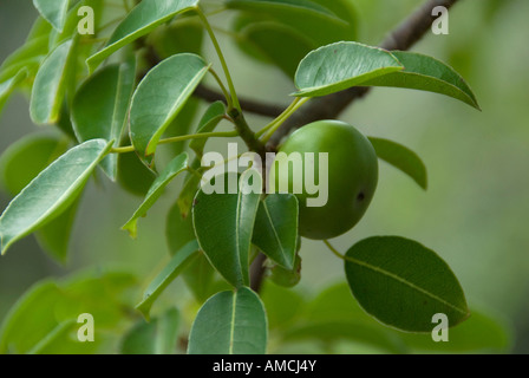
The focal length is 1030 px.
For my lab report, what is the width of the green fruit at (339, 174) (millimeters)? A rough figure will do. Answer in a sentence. I'd estimate 31 millimeters.
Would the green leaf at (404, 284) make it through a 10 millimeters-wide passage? no
